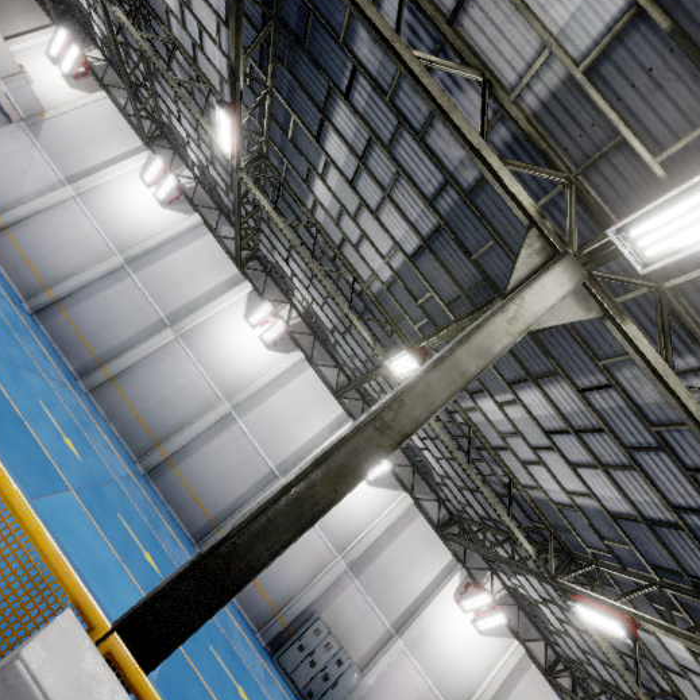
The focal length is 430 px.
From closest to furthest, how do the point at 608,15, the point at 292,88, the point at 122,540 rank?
the point at 608,15 < the point at 292,88 < the point at 122,540

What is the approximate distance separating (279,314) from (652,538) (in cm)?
1560

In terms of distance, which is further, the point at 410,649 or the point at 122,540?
the point at 410,649

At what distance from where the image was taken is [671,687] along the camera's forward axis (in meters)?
12.8

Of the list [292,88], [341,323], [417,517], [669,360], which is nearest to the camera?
[669,360]

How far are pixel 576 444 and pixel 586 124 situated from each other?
271 inches

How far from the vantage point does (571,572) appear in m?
12.4

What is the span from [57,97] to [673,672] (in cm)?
3189

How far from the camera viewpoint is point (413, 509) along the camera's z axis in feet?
64.8

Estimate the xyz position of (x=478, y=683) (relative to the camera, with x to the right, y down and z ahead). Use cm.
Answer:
(537, 1387, 1887)

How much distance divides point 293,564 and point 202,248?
14281mm

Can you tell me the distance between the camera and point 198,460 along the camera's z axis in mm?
18076

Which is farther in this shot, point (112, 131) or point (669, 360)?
point (112, 131)

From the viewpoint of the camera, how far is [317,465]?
4.11m

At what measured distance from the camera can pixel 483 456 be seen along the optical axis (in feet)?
45.7

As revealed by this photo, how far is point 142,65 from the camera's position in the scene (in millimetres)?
17550

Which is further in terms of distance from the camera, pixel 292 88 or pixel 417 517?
pixel 417 517

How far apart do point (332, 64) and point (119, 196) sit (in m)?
15.1

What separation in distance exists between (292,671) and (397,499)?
24.0ft

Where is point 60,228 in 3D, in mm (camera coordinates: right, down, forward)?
(-12614, -5324, 18637)

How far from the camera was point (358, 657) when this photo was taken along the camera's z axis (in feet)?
59.1

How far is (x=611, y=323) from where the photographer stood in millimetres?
5560

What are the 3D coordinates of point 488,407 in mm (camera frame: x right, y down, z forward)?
(3784, 1547, 11815)
